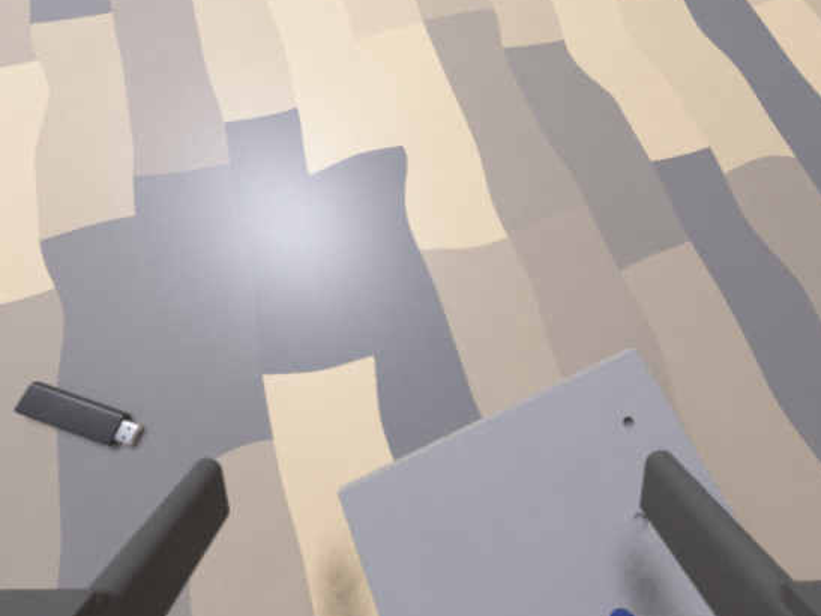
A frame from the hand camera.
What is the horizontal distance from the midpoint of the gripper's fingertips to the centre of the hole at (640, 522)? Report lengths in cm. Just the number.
9.1
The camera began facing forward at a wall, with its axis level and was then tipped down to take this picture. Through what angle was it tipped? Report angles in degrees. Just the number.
76
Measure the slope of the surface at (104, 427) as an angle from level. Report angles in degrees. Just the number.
0
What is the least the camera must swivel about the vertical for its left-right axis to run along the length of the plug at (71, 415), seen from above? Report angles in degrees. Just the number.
18
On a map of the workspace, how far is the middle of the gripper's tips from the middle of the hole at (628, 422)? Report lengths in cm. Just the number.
8.9
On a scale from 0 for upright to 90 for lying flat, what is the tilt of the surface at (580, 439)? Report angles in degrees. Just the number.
90
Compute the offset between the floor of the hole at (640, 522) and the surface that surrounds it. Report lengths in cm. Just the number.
0.3
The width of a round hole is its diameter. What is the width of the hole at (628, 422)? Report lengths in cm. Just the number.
0.5
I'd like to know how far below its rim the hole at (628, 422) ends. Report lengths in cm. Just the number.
0.7
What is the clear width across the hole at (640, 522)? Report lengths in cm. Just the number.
0.7
